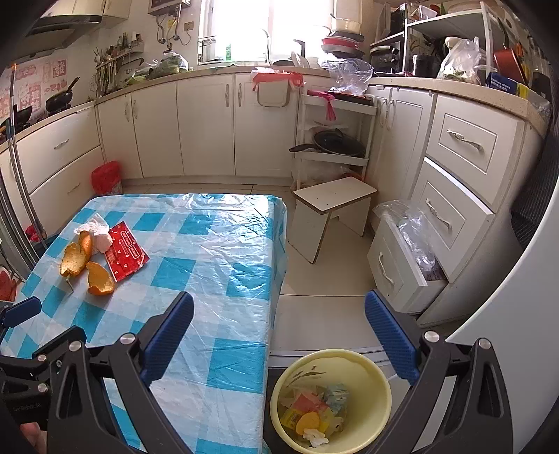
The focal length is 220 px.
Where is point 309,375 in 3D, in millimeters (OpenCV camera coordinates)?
(69, 335, 426)

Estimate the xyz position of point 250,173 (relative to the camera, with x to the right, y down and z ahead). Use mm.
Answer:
(-188, -393, 1338)

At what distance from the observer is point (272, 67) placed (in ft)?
2.953

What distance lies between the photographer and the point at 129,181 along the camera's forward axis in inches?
53.31

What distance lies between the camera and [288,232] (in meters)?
1.040

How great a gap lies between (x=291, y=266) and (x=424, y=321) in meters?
0.560

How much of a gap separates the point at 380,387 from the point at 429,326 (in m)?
0.433

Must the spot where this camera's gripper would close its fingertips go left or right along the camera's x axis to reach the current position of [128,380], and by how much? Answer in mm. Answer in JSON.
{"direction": "left", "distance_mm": 48}

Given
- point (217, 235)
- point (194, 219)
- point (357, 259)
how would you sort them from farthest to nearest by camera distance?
1. point (357, 259)
2. point (194, 219)
3. point (217, 235)

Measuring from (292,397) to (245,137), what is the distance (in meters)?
1.266

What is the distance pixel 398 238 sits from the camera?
57.1 cm

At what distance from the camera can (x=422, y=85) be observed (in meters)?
0.455

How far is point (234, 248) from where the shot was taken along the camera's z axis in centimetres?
31.5

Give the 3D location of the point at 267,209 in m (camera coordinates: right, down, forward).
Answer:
(-0.023, -0.047, 0.400)

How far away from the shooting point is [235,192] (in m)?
1.324

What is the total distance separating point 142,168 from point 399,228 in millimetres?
1621

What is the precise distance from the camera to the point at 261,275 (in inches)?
10.94

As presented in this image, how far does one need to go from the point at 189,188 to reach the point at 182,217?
3.607 ft

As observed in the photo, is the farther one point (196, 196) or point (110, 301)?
point (196, 196)

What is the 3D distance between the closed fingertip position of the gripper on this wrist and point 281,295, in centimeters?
65.9

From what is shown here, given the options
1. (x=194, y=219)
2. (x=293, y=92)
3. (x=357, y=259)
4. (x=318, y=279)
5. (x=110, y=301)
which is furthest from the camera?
(x=293, y=92)

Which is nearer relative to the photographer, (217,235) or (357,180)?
(217,235)

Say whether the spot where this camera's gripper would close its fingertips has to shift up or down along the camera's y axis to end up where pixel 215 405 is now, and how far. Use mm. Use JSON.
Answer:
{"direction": "down", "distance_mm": 120}

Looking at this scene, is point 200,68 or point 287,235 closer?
point 287,235

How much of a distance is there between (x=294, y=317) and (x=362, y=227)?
0.579m

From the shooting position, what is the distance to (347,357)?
0.356 meters

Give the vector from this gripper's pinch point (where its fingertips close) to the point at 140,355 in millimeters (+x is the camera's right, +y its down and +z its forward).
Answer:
(-53, 9, -71)
